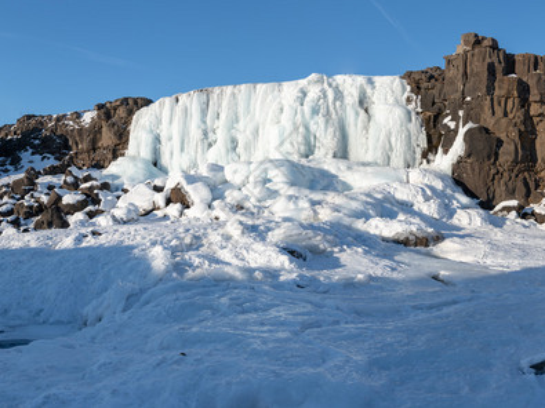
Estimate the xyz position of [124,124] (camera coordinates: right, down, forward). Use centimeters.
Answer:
(-1171, -628, 3667)

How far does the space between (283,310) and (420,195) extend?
49.7 ft

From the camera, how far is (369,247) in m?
15.7

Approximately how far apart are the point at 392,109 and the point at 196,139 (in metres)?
12.6

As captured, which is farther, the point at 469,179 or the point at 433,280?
the point at 469,179

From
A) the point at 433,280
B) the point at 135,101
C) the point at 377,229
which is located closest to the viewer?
the point at 433,280

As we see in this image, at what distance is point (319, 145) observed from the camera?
92.3ft

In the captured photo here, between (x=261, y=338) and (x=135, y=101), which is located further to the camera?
(x=135, y=101)

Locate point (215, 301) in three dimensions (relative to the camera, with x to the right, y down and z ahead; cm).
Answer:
(-117, 201, 965)

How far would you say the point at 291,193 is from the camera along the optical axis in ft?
70.8

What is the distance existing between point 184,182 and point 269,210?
15.6 feet

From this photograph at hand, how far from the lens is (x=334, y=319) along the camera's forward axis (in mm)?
8358

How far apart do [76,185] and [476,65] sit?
963 inches

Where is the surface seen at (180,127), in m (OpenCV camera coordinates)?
(-6.35, -5.25, 31.90)

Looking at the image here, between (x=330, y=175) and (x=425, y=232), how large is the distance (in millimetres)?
8701

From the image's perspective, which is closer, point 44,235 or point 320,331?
point 320,331

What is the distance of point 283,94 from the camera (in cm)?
2914

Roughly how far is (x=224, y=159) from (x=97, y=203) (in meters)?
8.26

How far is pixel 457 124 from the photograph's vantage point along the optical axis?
2628 centimetres

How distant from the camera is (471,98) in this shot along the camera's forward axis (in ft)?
85.0

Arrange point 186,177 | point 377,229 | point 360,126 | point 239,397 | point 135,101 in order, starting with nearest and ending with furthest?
1. point 239,397
2. point 377,229
3. point 186,177
4. point 360,126
5. point 135,101

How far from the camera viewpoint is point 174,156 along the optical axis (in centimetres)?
3186

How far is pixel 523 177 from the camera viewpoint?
24.8 metres
